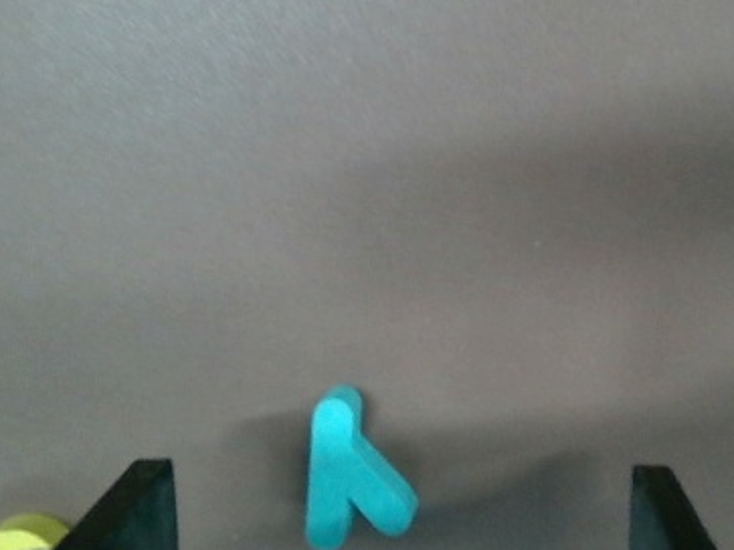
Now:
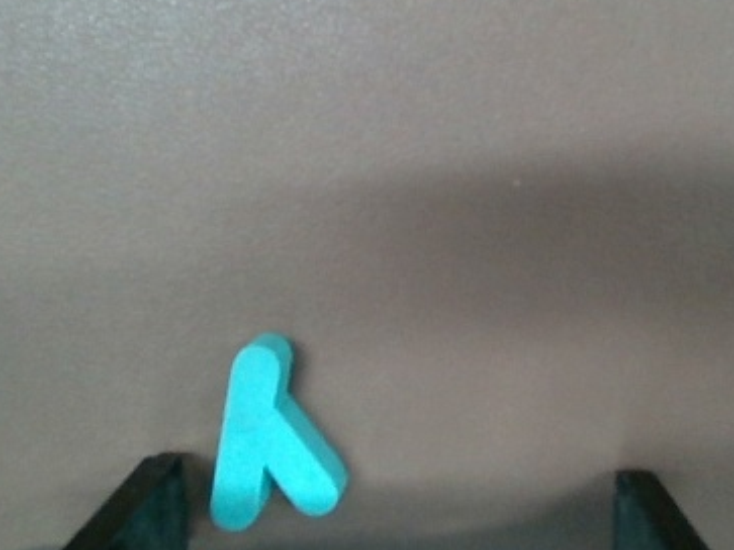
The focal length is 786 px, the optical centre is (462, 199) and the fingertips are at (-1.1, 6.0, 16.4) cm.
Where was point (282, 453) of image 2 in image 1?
[361, 485]
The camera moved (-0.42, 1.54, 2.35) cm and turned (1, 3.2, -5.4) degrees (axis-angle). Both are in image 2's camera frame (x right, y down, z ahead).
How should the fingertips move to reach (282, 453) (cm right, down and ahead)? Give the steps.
Same point in image 1: (361, 485)
Lens distortion: small
With the camera's turn undone = (361, 485) rotated by (-1, -3.2, 5.4) degrees = (288, 490)
Shift in y = 490 - 453 = 37 px
Pixels from centre = 490 - 199 = 291 px
Depth = (focal length · move down - pixels from centre · move ahead) / shift = (786 · 1.54 - 291 · 2.35) / 37 = (1210.44 - 683.85) / 37 = 526.59 / 37 = 14.2 cm
Right of the camera = (x - centre x) · depth / focal length = (282 - 462) · 14.2 / 786 = -3.3 cm
Down from the camera = (y - centre y) · depth / focal length = (453 - 199) · 14.2 / 786 = 4.6 cm
Offset = (right, down, depth) - fingertips = (-3.3, 4.6, 14.2) - (-1.1, 6.0, 16.4) = (-2.2, -1.4, -2.2) cm
If I closed now, would that point be between the fingertips? maybe
